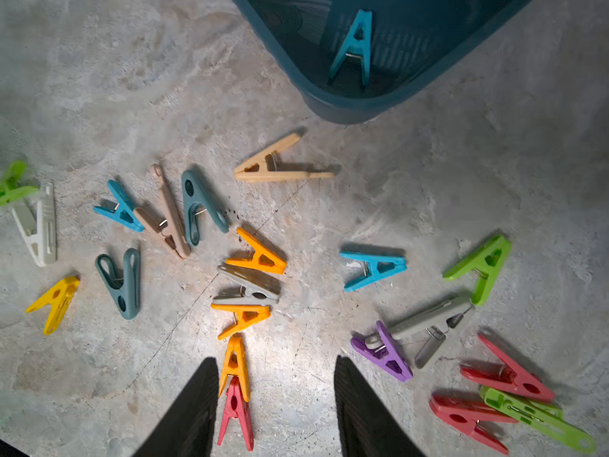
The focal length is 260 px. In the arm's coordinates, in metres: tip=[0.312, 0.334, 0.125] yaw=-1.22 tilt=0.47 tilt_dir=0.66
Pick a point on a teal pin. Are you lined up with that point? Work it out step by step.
Teal pin: at (354, 47)
Going straight down, the gripper lands at: (291, 290)
Error right in the picture ≈ 0.046 m
Error up in the picture ≈ 0.176 m
Picture right, in the arm's axes = (cos(yaw), sin(yaw)) = (cos(-1.22), sin(-1.22)) = (0.344, -0.939)
Picture up, in the arm's axes = (-sin(yaw), cos(yaw)) = (0.939, 0.344)
Move = error right × picture right + error up × picture up = 0.046 × (0.344, -0.939) + 0.176 × (0.939, 0.344) = (0.181, 0.017) m
Goal = tip + move = (0.312, 0.334) + (0.181, 0.017) = (0.493, 0.351) m
Distance to move = √(0.181² + 0.017²) = 0.182 m
Lined up (within 0.02 m)? 0.182 ≥ 0.02, so no
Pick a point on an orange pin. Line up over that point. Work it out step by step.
Orange pin: at (235, 368)
Going straight down, the gripper lands at: (291, 290)
Error right in the picture ≈ -0.046 m
Error up in the picture ≈ -0.063 m
Picture right, in the arm's axes = (cos(yaw), sin(yaw)) = (cos(-1.22), sin(-1.22)) = (0.344, -0.939)
Picture up, in the arm's axes = (-sin(yaw), cos(yaw)) = (0.939, 0.344)
Move = error right × picture right + error up × picture up = -0.046 × (0.344, -0.939) + (-0.063) × (0.939, 0.344) = (-0.075, 0.022) m
Goal = tip + move = (0.312, 0.334) + (-0.075, 0.022) = (0.237, 0.356) m
Distance to move = √((-0.075)² + 0.022²) = 0.078 m
Already lined up (within 0.02 m)? 0.078 ≥ 0.02, so no
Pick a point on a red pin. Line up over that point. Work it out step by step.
Red pin: at (236, 414)
Going straight down, the gripper lands at: (291, 290)
Error right in the picture ≈ -0.044 m
Error up in the picture ≈ -0.098 m
Picture right, in the arm's axes = (cos(yaw), sin(yaw)) = (cos(-1.22), sin(-1.22)) = (0.344, -0.939)
Picture up, in the arm's axes = (-sin(yaw), cos(yaw)) = (0.939, 0.344)
Move = error right × picture right + error up × picture up = -0.044 × (0.344, -0.939) + (-0.098) × (0.939, 0.344) = (-0.107, 0.008) m
Goal = tip + move = (0.312, 0.334) + (-0.107, 0.008) = (0.205, 0.342) m
Distance to move = √((-0.107)² + 0.008²) = 0.107 m
Already lined up (within 0.02 m)? 0.107 ≥ 0.02, so no
